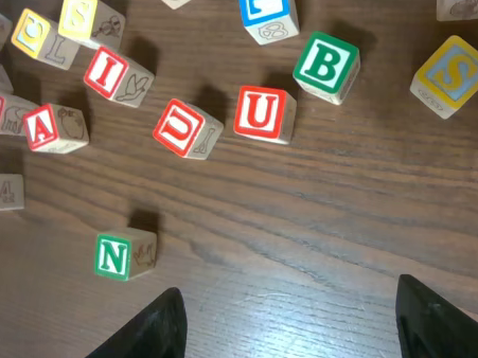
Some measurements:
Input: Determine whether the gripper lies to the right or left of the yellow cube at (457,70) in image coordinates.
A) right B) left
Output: B
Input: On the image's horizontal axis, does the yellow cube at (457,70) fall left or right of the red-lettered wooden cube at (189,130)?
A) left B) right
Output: B
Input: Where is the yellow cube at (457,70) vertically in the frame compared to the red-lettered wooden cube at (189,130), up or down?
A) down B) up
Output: B
